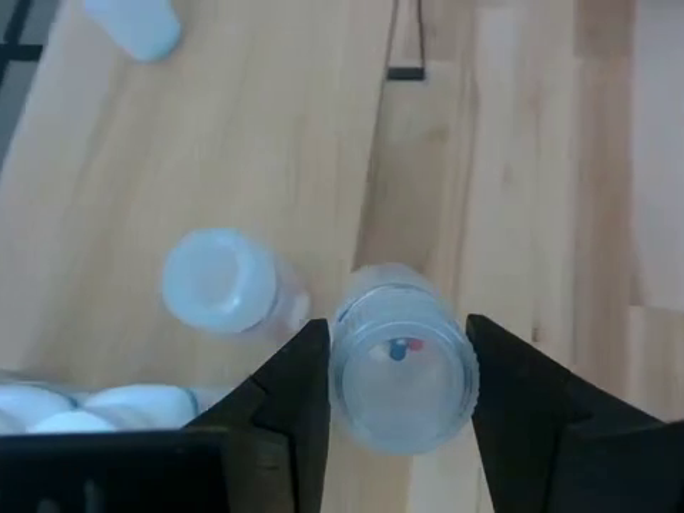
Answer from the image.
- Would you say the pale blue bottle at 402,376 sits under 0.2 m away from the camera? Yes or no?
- Yes.
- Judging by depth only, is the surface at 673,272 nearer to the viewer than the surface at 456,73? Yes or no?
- Yes.
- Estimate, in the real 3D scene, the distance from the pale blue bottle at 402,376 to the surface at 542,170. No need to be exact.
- They're about 0.29 m apart.
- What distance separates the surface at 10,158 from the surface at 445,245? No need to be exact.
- About 0.27 m, straight-line.
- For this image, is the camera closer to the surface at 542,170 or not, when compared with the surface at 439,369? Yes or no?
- No.
